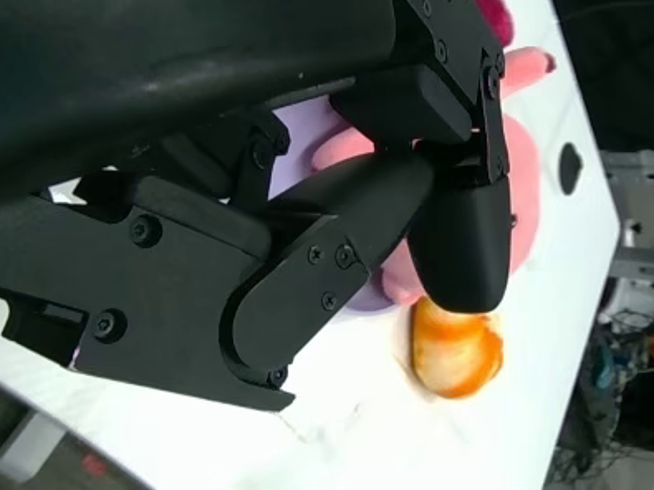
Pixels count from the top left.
larger camera distance the pumpkin toy at x=456, y=353 or the spot at x=267, y=5	the pumpkin toy at x=456, y=353
measured depth of the doll at x=530, y=151	15.6 in
camera-to-spot at x=401, y=386 distance	19.4 in
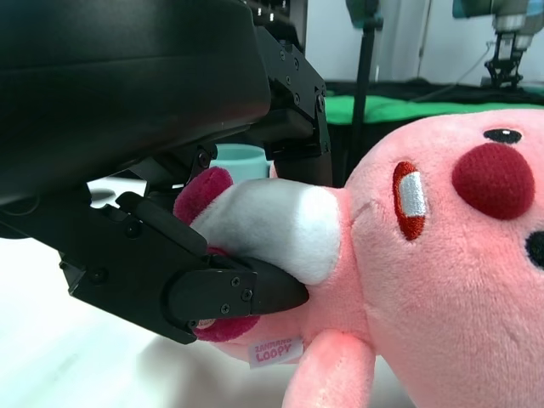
larger camera distance the spot at x=312, y=215 or the spot at x=496, y=296	the spot at x=312, y=215
measured depth of the doll at x=442, y=246	3.6 in
camera-to-spot at x=240, y=247 distance	4.5 in
